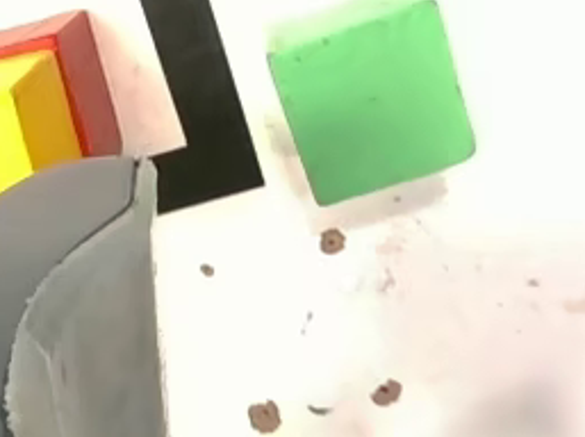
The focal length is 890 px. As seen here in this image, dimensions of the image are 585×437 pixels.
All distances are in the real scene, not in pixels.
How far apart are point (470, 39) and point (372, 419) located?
0.402 feet

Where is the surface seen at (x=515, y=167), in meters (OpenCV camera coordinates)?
(0.061, -0.014, 0.263)

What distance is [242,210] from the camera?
0.870ft

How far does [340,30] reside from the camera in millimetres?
207

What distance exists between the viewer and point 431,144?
0.218 metres

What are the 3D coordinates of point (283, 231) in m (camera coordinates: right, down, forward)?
(-0.003, 0.004, 0.268)

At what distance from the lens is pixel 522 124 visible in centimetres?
25.8

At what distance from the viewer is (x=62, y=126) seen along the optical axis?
7.91 inches

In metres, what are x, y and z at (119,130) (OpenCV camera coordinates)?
(-0.050, -0.025, 0.252)

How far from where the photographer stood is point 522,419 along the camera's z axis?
294 millimetres

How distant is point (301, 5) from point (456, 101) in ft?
0.180

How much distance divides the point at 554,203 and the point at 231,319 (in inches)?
3.93

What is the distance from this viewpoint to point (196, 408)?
0.290 meters

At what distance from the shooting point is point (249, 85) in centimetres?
25.1

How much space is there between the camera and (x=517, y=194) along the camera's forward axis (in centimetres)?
26.6

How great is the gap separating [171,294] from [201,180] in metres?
0.039
